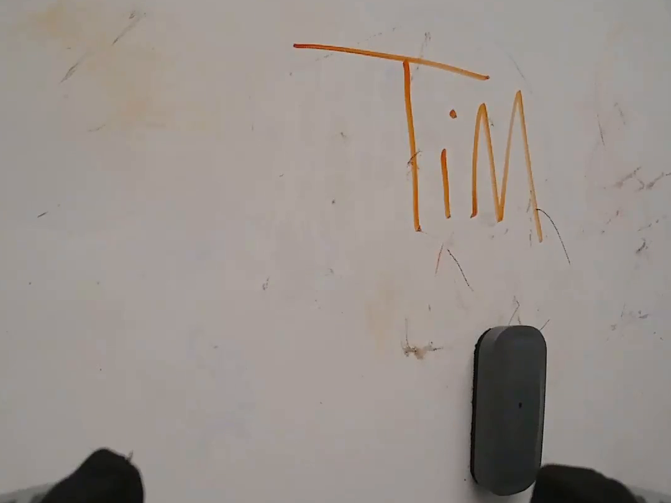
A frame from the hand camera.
Q: Give an estimate of the overall length of the dark grey eraser.
A: 0.124 m
Q: How far does the camera sit from the dark grey eraser?
A: 0.431 m
